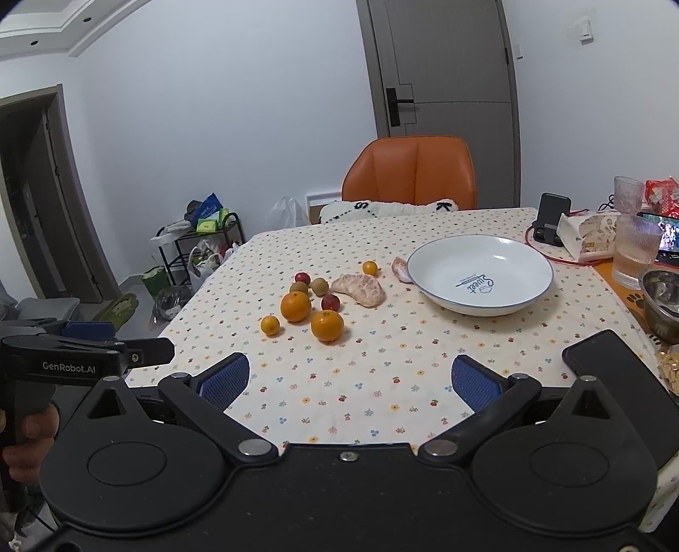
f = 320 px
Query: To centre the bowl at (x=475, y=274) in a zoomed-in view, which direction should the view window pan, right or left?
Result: right
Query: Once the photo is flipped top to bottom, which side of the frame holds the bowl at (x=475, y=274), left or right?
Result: right
